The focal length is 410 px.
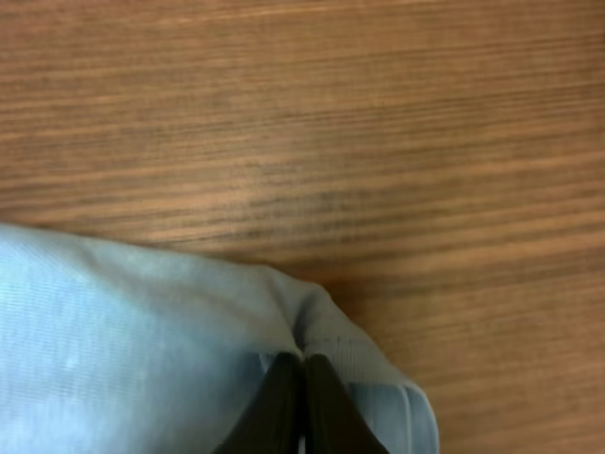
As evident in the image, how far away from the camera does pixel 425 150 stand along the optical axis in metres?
0.121

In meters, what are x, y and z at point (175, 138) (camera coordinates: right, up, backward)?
(-0.036, 0.025, -0.115)

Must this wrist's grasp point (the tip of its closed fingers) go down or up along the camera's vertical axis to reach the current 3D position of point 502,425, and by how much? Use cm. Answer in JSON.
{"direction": "down", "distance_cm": 2.0}

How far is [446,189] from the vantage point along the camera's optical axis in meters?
0.119

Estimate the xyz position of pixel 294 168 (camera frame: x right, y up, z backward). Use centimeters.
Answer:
(-0.2, 1.7, -11.7)

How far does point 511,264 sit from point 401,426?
0.180 ft

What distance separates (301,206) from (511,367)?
74mm

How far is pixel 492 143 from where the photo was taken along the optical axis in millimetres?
123

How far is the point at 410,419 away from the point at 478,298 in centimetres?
3.8

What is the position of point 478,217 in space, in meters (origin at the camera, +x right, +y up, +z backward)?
(0.051, 0.003, -0.119)

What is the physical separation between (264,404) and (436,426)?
0.207 feet

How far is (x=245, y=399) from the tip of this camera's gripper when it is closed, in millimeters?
20

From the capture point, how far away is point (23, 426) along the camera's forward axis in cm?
10.0

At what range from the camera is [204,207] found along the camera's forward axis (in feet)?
0.371

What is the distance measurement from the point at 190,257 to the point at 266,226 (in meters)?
0.022

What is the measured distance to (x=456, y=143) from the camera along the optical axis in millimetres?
122

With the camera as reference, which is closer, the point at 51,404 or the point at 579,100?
the point at 51,404

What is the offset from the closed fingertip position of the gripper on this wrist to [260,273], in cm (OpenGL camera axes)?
(-1.1, 2.2, -1.5)

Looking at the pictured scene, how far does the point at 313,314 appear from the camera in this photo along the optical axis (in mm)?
108

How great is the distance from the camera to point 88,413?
10.2 cm

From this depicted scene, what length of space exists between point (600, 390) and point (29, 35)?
191 mm

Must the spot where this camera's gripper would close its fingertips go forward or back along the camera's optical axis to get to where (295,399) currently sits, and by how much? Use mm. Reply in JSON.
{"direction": "back", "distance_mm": 18}

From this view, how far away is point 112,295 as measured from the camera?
10.5 centimetres

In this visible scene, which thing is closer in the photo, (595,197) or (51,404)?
(51,404)
